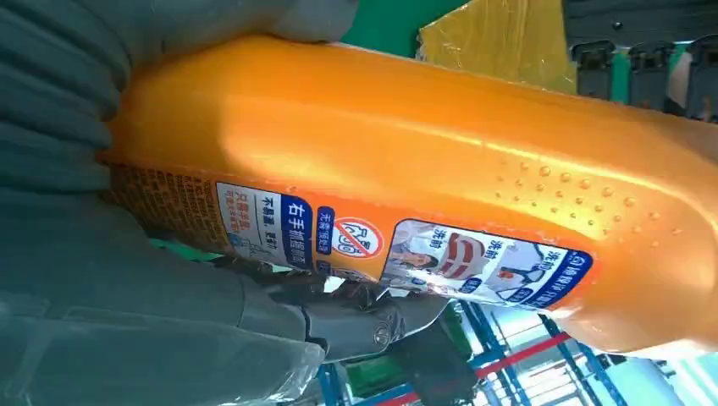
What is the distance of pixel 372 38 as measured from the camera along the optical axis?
0.40 meters

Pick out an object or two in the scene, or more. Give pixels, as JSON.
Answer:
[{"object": "bottle", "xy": [381, 144]}]

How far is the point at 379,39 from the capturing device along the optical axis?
401 mm
